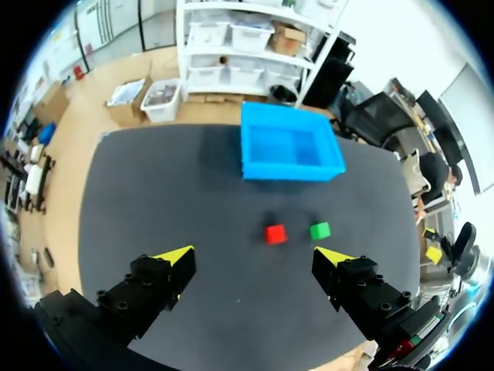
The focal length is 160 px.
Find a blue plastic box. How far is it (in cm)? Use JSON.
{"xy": [289, 143], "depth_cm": 40.1}
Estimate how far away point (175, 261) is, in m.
0.081
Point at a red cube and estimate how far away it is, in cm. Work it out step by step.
Location: (275, 232)
Endpoints: (266, 236), (285, 232)
Apparent size = sqrt((285 - 266)**2 + (236 - 232)**2) = 19 px
Actual size ~ 3.6 cm
Distance = focal length * actual size / apparent size = 160 * 3.6 / 19 = 30.3 cm
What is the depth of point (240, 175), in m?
0.345
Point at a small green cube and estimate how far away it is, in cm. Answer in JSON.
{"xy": [319, 231], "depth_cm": 30.6}
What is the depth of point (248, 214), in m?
0.317
